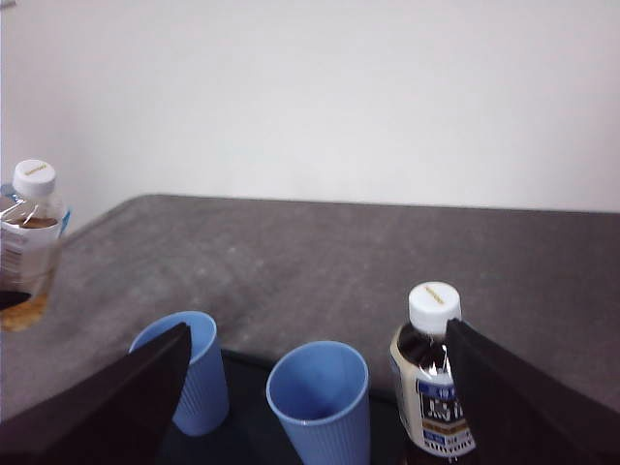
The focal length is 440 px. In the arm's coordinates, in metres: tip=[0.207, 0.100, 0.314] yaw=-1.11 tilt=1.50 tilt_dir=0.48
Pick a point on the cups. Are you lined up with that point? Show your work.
Cups: pixel (321, 401)
Going straight down, the gripper lands: below the picture
Offset right in the picture ~ -0.047 m
Offset up in the picture ~ 0.198 m
Picture right, in the arm's axes = (cos(yaw), sin(yaw)) = (cos(-1.11), sin(-1.11)) = (0.445, -0.896)
Picture up, in the arm's axes = (-sin(yaw), cos(yaw)) = (0.896, 0.445)
Move = offset right * picture right + offset up * picture up = -0.047 * (0.445, -0.896) + 0.198 * (0.896, 0.445) = (0.156, 0.130) m
Target = tip + move = (0.207, 0.100) + (0.156, 0.130) = (0.363, 0.230) m
Length of the move = sqrt(0.156**2 + 0.130**2) = 0.203 m
Lined up (within 0.02 m)? 0.203 >= 0.02, so no
